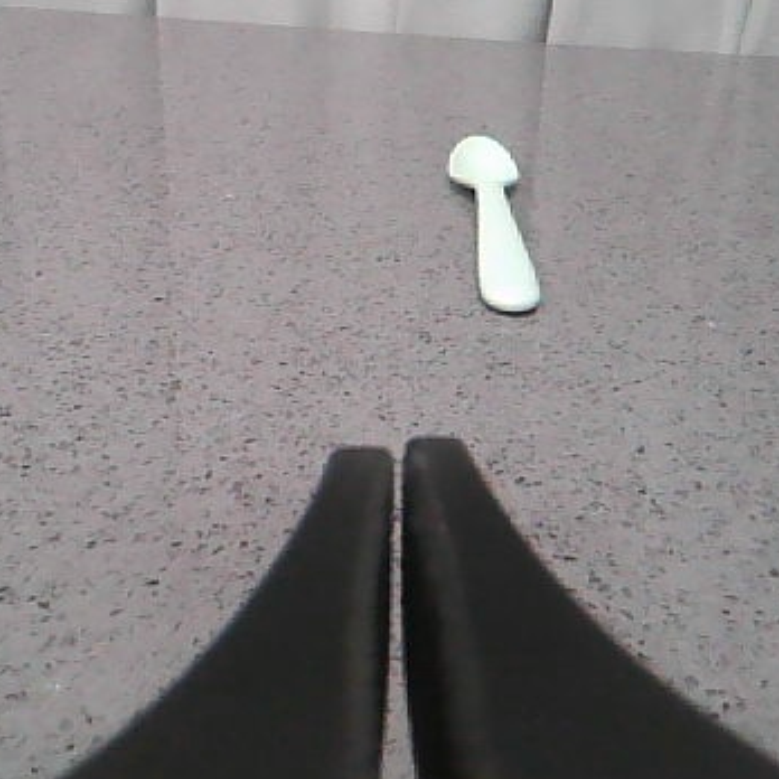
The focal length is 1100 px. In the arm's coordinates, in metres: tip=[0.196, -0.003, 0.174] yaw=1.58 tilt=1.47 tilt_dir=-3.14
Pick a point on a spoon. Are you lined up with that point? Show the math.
Spoon: pixel (482, 162)
Going straight down, the gripper lands: below the image
Error right in the image ~ 0.060 m
Error up in the image ~ 0.376 m
Image right, in the arm's axes = (cos(yaw), sin(yaw)) = (cos(1.58), sin(1.58)) = (-0.009, 1.000)
Image up, in the arm's axes = (-sin(yaw), cos(yaw)) = (-1.000, -0.009)
Move = error right * image right + error up * image up = 0.060 * (-0.009, 1.000) + 0.376 * (-1.000, -0.009) = (-0.377, 0.057) m
New position = tip + move = (0.196, -0.003) + (-0.377, 0.057) = (-0.181, 0.054) m
Distance to move = sqrt((-0.377)**2 + 0.057**2) = 0.381 m
Lined up (within 0.02 m)? 0.381 >= 0.02, so no
